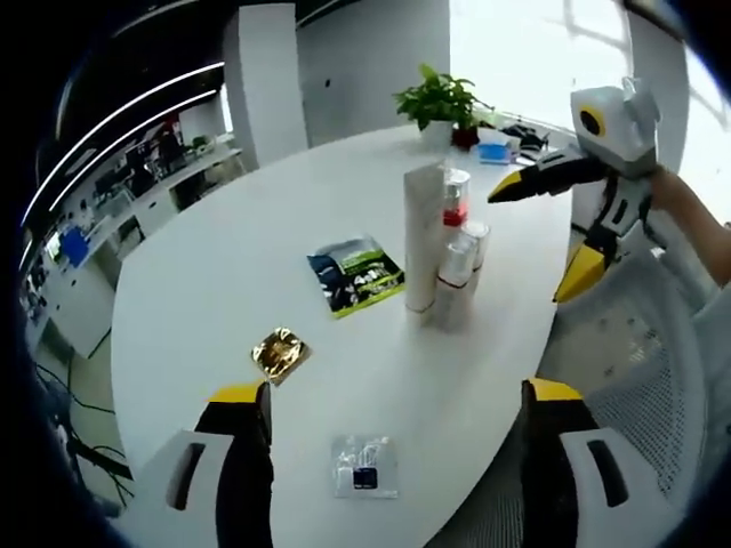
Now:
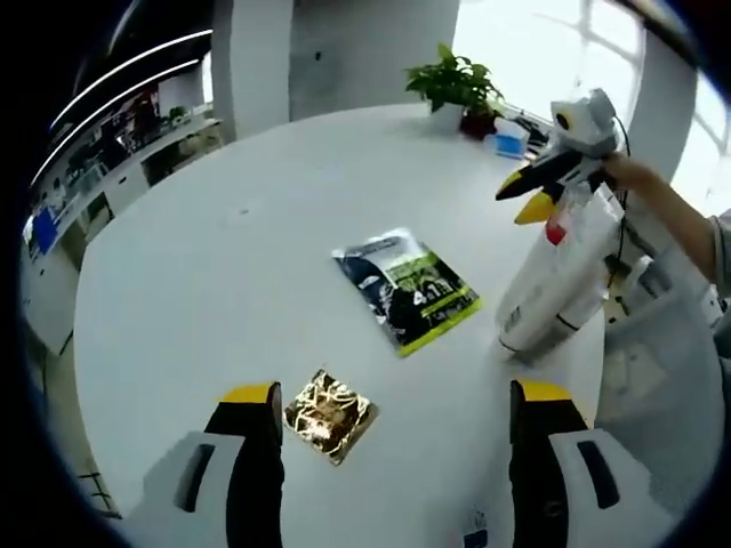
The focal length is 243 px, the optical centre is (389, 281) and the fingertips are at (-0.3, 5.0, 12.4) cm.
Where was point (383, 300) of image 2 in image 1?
[332, 282]
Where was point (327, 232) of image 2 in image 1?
[305, 239]
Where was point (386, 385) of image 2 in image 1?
[323, 337]
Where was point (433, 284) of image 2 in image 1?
[372, 270]
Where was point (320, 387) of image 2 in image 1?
[275, 336]
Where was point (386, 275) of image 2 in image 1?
[339, 266]
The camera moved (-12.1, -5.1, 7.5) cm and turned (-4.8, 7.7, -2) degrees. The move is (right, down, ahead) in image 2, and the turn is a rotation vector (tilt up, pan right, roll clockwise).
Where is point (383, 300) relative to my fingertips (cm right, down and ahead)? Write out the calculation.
Same point in image 1: (332, 282)
Lens distortion: small
With the camera's turn undone = (332, 282) rotated by (4.8, -7.7, 2) degrees = (296, 259)
Parallax in x = 296 - 383 = -87 px
Pixels from centre = 296 - 389 = -93 px
Depth = (focal length · move right - pixels from centre · move ahead) / parallax = (243 · (-12.1) - (-93) · 7.5) / (-87) = (-2940.3 - (-697.5)) / (-87) = -2242.8 / (-87) = 25.8 cm
Right of the camera = (x - centre x) · depth / focal length = (383 - 389) · 25.8 / 243 = -0.6 cm
Down from the camera = (y - centre y) · depth / focal length = (300 - 281) · 25.8 / 243 = 2.0 cm
From the fingertips = (right, down, depth) - fingertips = (-0.6, 2.0, 25.8) - (-0.3, 5.0, 12.4) = (-0.3, -3.0, 13.4) cm
Between the fingers? no
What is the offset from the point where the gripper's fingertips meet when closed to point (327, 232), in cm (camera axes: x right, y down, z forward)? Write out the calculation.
Same point in image 1: (305, 239)
Lens distortion: small
With the camera's turn undone = (305, 239) rotated by (4.8, -7.7, 2) degrees = (266, 211)
Parallax in x = 266 - 327 = -61 px
Pixels from centre = 266 - 389 = -123 px
Depth = (focal length · move right - pixels from centre · move ahead) / parallax = (243 · (-12.1) - (-123) · 7.5) / (-61) = (-2940.3 - (-922.5)) / (-61) = -2017.8 / (-61) = 33.1 cm
Right of the camera ≈ -8.8 cm
Down from the camera ≈ -7.0 cm
From the fingertips = (right, down, depth) - fingertips = (-8.8, -7.0, 33.1) - (-0.3, 5.0, 12.4) = (-8.5, -12.0, 20.7) cm
Between the fingers? no
